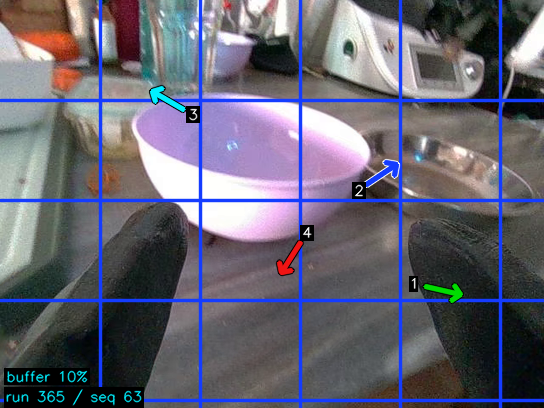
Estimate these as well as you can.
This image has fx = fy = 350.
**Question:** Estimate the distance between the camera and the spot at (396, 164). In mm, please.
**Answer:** 347 millimetres.

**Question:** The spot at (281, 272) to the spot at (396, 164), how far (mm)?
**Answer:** 205 millimetres.

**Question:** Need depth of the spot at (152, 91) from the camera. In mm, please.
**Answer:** 297 millimetres.

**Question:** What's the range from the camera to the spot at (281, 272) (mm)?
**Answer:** 200 millimetres.

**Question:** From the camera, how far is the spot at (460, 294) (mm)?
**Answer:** 78 millimetres.

